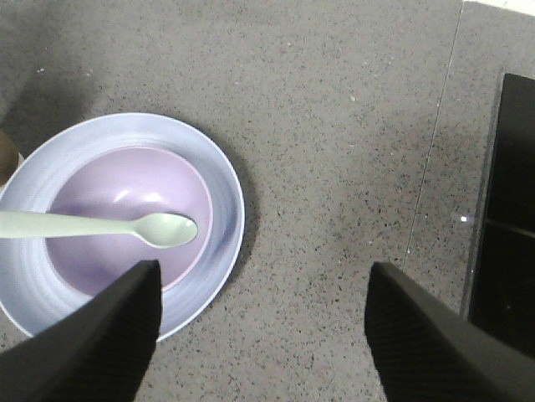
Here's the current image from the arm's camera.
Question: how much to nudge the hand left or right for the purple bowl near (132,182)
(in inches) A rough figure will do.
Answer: 5 inches to the left

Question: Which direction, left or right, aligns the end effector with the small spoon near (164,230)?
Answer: left

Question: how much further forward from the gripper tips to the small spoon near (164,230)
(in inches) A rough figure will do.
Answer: roughly 9 inches

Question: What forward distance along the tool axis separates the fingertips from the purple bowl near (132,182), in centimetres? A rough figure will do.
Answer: roughly 26 centimetres

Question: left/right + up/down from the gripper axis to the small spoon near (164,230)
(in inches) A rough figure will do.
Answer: 3 inches to the left, then 4 inches down

